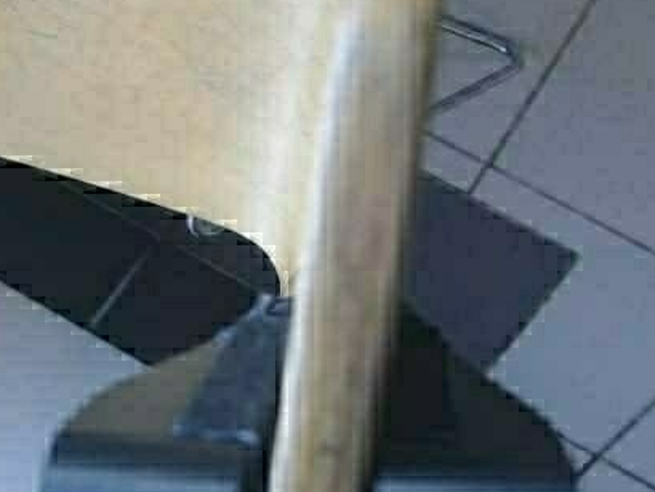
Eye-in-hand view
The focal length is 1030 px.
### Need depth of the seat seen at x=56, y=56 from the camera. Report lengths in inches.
around 21.1in

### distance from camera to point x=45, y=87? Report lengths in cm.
around 55.1cm

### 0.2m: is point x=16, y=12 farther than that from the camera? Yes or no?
yes

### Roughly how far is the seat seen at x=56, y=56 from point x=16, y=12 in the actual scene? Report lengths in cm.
around 2.9cm

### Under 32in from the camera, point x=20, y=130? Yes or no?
yes

